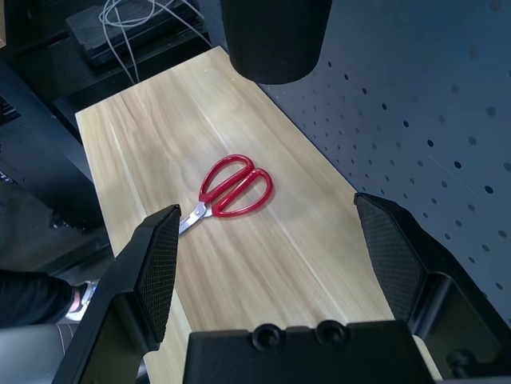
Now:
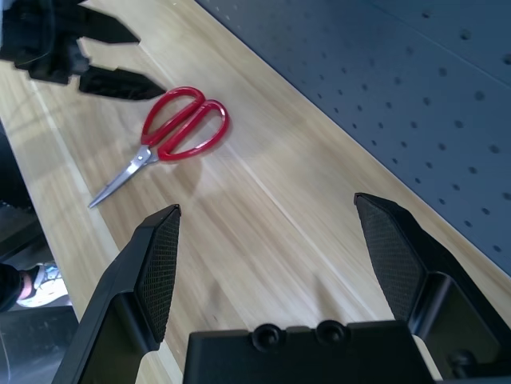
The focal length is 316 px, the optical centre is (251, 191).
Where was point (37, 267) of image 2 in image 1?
[86, 285]
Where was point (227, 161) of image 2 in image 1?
[268, 222]
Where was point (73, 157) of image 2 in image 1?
[144, 205]
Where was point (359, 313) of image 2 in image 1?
hidden
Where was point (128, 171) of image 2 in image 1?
[187, 223]
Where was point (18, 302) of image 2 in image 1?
[67, 314]
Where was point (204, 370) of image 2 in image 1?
on the gripper
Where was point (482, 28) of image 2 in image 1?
[467, 164]
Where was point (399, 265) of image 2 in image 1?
on the gripper
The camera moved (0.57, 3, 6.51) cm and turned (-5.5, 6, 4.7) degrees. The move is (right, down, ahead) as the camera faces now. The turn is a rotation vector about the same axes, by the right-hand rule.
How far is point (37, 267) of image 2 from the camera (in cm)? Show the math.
Same point in image 1: (86, 285)
Lens distortion: small
Without the rotation = (86, 285) rotated by (5.5, -6, -4.7) degrees = (54, 272)
Disparity in x = 54 − 37 = 17 px
Pixels from centre = 54 − 251 = -197 px
Depth = (focal length × move right − pixels from centre × move ahead) / disparity = (316 × 0.57 − (-197) × 6.51) / 17 = (180.12 − (-1282.47)) / 17 = 1462.59 / 17 = 86.0 cm
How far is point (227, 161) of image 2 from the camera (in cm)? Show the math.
Same point in image 1: (268, 222)
Lens distortion: small
Without the rotation = (268, 222) rotated by (5.5, -6, -4.7) degrees = (236, 191)
Disparity in y = 191 − 161 = 30 px
Pixels from centre = 191 − 191 = 0 px
Depth = (focal length × move down − pixels from centre × move ahead) / disparity = (316 × 3 − 0 × 6.51) / 30 = (948 − 0) / 30 = 948 / 30 = 31.6 cm
